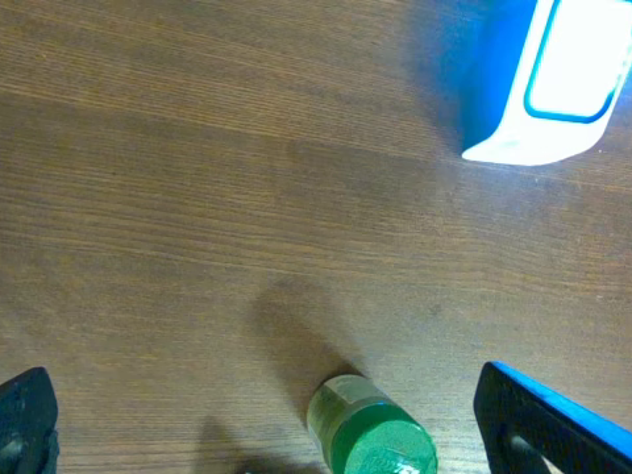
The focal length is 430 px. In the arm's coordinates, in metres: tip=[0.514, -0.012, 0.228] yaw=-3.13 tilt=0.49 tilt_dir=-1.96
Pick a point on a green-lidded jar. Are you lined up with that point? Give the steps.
Green-lidded jar: pixel (374, 441)
Spot straight below the gripper: (204, 277)
Gap right in the image ≈ 0.103 m
Gap up in the image ≈ -0.097 m
Image right, in the arm's axes = (cos(yaw), sin(yaw)) = (cos(-3.13), sin(-3.13)) = (-1.000, -0.012)
Image up, in the arm's axes = (-sin(yaw), cos(yaw)) = (0.012, -1.000)
Move = gap right × image right + gap up × image up = 0.103 × (-1.000, -0.012) + (-0.097) × (0.012, -1.000) = (-0.104, 0.096) m
Target = tip + move = (0.514, -0.012) + (-0.104, 0.096) = (0.410, 0.084) m
Distance to move = √((-0.104)² + 0.096²) = 0.142 m
Lined up (within 0.02 m)? 0.142 ≥ 0.02, so no
